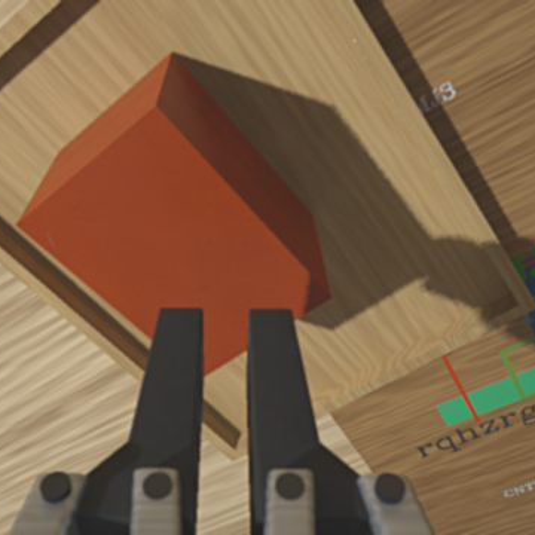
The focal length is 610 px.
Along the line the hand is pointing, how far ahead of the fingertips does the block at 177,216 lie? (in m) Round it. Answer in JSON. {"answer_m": 0.03}
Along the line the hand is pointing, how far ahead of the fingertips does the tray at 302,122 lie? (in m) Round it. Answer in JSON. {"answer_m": 0.08}
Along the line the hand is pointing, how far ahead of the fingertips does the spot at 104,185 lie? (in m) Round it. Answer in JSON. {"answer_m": 0.03}
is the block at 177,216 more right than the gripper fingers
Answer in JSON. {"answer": false}
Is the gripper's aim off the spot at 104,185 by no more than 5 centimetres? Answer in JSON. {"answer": true}
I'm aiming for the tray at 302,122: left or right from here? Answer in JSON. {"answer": "right"}
